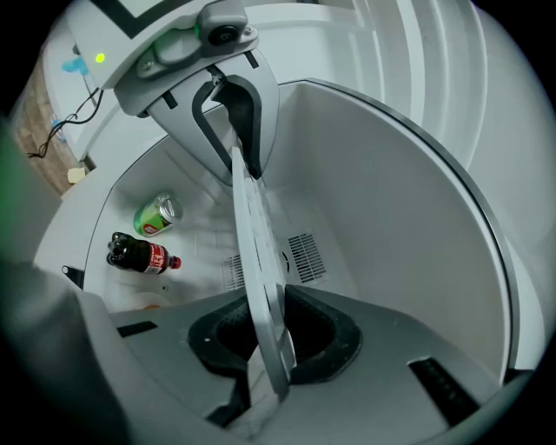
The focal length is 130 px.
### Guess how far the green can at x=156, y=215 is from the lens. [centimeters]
19.9 cm

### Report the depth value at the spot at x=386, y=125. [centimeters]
6.9 cm

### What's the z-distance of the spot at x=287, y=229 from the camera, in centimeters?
29.3 cm

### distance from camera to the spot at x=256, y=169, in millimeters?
125 mm

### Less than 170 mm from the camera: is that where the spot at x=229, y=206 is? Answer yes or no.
No

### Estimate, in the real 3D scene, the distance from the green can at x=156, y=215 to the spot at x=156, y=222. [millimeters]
18 mm

